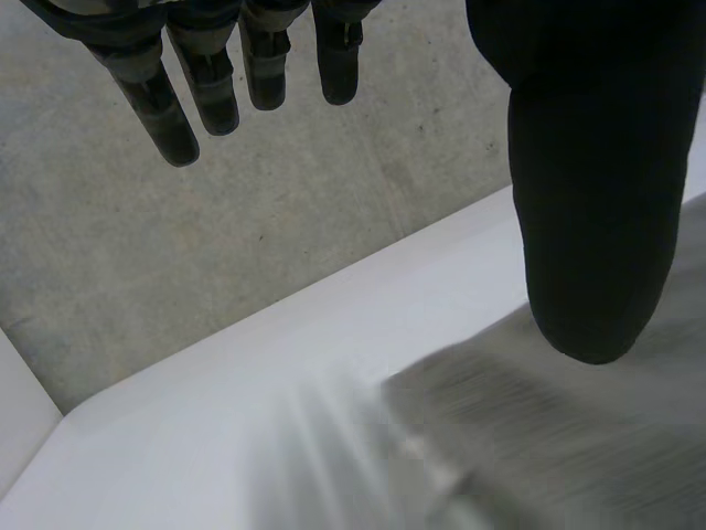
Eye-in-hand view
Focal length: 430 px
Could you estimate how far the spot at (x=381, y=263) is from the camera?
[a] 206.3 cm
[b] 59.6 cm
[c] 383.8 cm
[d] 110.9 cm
b
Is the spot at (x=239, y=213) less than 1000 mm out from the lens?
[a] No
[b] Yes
b
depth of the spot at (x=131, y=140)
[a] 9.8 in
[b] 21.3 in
b
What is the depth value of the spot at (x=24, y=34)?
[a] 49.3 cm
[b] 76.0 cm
a
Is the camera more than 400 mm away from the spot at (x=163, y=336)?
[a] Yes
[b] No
a
